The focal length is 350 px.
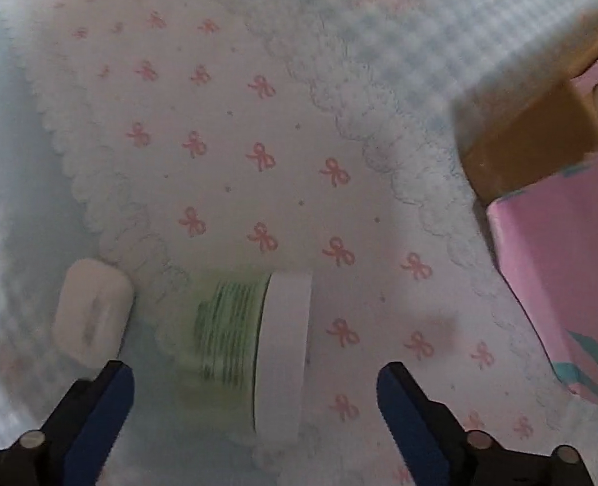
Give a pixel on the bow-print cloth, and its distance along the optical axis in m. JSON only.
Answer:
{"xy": [229, 139], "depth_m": 0.171}

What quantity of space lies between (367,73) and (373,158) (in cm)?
4.9

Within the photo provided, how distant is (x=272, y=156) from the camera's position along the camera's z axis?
0.17 m

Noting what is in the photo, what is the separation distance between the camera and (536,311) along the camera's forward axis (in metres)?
0.16

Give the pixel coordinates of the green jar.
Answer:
[237,344]

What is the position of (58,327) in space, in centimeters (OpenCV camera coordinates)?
(-13.5, 4.6, 16.0)

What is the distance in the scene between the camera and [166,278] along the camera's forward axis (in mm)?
168

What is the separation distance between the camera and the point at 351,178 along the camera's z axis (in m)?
0.17

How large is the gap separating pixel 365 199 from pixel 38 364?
21.6cm

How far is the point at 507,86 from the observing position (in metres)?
0.17

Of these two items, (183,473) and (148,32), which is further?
(148,32)

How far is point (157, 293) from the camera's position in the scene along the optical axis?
0.548ft

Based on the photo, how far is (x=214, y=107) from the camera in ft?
0.56

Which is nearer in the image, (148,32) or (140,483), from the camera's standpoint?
(140,483)

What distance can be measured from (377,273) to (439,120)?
0.293ft

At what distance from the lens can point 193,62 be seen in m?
0.17

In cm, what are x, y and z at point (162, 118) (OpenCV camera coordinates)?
(-7.2, -7.0, 17.3)

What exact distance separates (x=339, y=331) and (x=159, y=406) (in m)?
0.10
